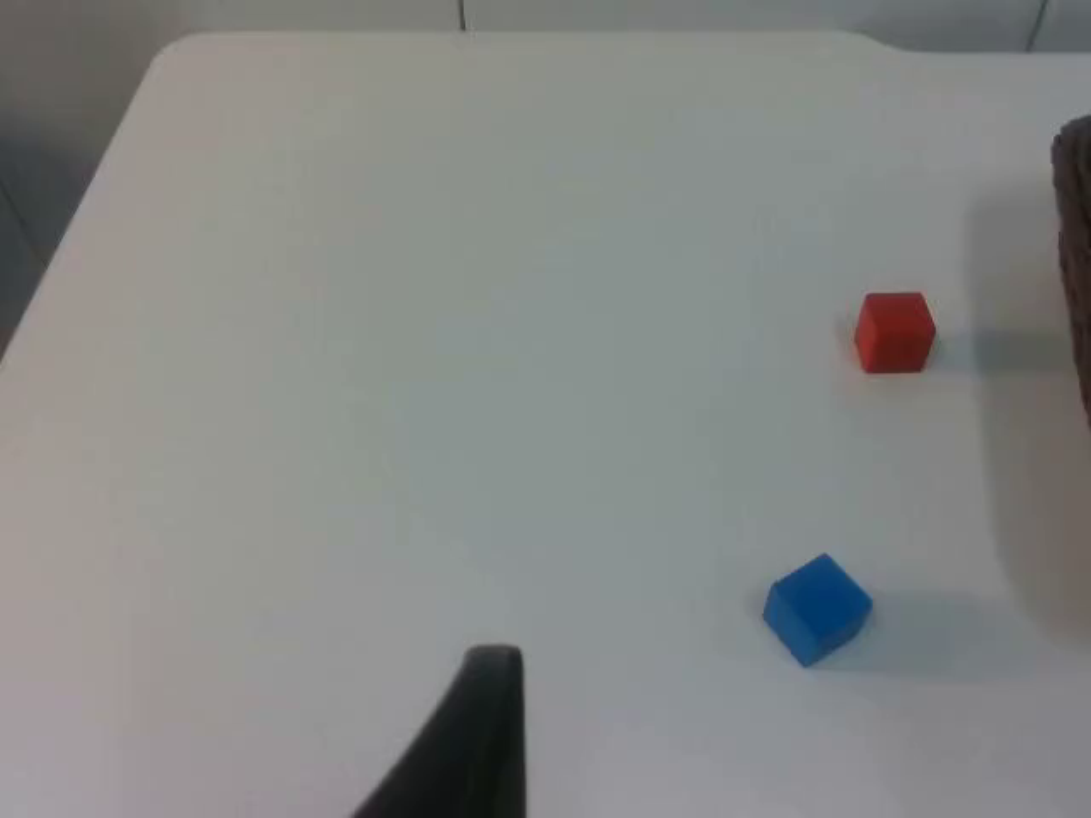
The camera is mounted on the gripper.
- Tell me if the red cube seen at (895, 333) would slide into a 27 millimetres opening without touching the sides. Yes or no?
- No.
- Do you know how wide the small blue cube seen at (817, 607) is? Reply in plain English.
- The small blue cube seen at (817, 607) is approximately 38 millimetres in width.
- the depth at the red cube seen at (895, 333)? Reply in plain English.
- The distance between the lens and the red cube seen at (895, 333) is 513 millimetres.
